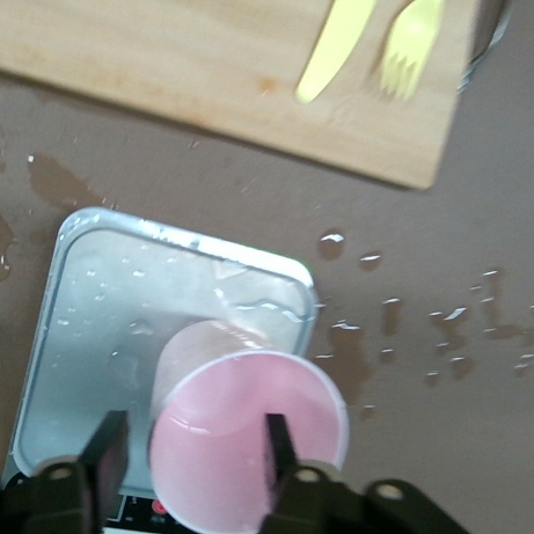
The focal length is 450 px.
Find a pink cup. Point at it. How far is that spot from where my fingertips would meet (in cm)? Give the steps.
Where the fingertips would meet: pixel (195, 452), depth ≈ 16.4 cm
Pink cup: pixel (249, 434), depth ≈ 21.2 cm
Forward = object depth - fingertip depth = 21.2 - 16.4 = 4.8 cm
Right of the fingertips ≈ 2.3 cm
Down from the fingertips ≈ 1.0 cm
Distance = √(forward² + right² + down²) = √(4.8² + 2.3² + 1.0²) = 5.4 cm
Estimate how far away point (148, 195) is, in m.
0.26
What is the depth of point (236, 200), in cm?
27.1
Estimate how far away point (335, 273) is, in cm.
29.1
